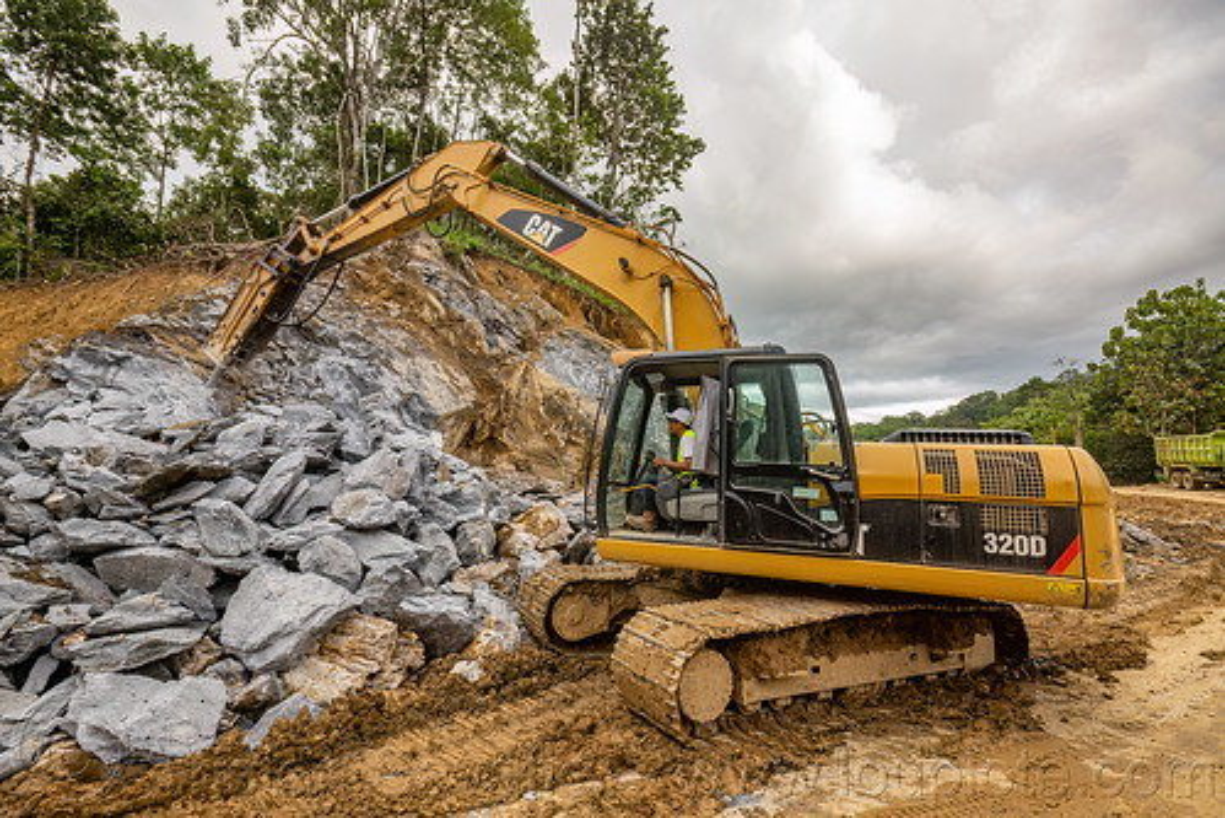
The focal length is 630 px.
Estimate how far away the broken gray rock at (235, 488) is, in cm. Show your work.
Edge pixels: (215, 484), (252, 493)
True size ≈ 29.5 cm
Size in the image = sqrt((252 - 215)^2 + (493 - 484)^2) = 38 px
Depth = focal length * true size / size in the image = 630 * 29.5 / 38 = 489.1 cm
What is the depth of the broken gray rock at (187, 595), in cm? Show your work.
Edge pixels: (161, 582), (217, 615)
True size ≈ 39.4 cm
Size in the image = sqrt((217 - 161)^2 + (615 - 582)^2) = 65 px
Depth = focal length * true size / size in the image = 630 * 39.4 / 65 = 381.9 cm
